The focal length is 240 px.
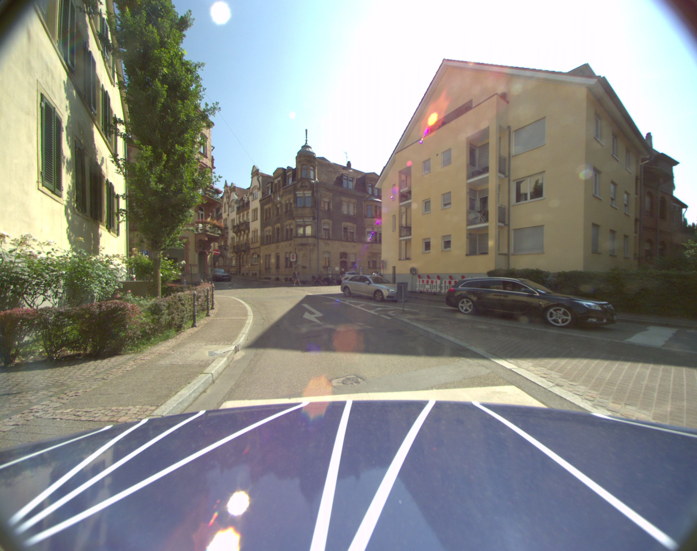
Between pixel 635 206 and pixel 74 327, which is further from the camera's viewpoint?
pixel 635 206

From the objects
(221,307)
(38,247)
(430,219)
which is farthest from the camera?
(430,219)

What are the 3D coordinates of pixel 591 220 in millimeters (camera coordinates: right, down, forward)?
(11807, -2819, 11934)

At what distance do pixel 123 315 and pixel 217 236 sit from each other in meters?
21.9

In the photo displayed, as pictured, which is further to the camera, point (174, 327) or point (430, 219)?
point (430, 219)

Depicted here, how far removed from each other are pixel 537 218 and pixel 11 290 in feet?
58.5

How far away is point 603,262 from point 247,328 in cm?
1758

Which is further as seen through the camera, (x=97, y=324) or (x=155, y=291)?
(x=155, y=291)

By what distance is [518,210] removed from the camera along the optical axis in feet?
44.4

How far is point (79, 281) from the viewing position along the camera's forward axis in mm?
4502

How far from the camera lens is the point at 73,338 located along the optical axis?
3.85 meters

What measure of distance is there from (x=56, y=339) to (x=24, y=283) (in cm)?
115

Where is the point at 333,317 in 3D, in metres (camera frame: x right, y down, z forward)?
(-0.60, 1.46, 9.19)

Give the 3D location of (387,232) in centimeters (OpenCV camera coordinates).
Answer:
(348, -423, 2259)

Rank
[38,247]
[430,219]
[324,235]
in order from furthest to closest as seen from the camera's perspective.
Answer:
[324,235]
[430,219]
[38,247]

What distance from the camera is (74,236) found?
667cm

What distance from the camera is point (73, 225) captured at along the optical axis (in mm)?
6628

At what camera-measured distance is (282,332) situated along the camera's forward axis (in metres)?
6.99

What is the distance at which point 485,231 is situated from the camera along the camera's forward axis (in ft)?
49.5

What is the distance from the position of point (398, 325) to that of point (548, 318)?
429 centimetres

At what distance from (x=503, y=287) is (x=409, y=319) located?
3373mm

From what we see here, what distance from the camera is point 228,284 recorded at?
87.2 feet

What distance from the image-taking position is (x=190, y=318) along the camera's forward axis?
6.17 metres
